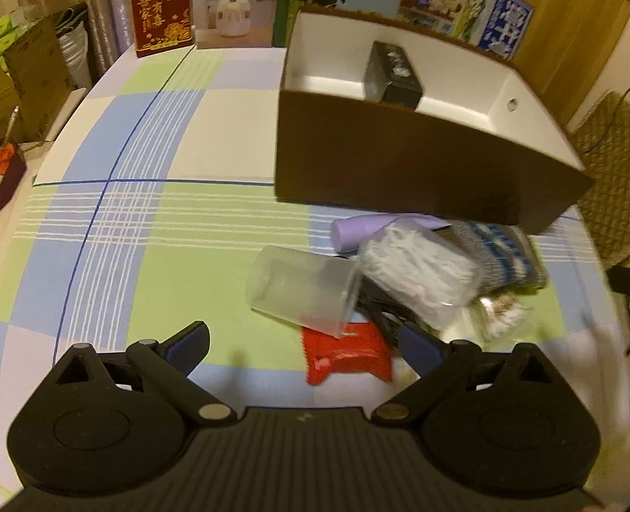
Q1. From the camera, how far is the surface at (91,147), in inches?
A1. 11.2 in from the camera.

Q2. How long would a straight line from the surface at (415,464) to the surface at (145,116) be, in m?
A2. roughly 0.424 m

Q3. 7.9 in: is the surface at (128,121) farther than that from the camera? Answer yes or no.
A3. Yes.

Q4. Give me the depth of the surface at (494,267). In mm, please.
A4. That's 221 mm.

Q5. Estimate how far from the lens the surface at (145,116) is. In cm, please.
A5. Its depth is about 31.9 cm.

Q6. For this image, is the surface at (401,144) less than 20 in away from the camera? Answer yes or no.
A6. Yes.

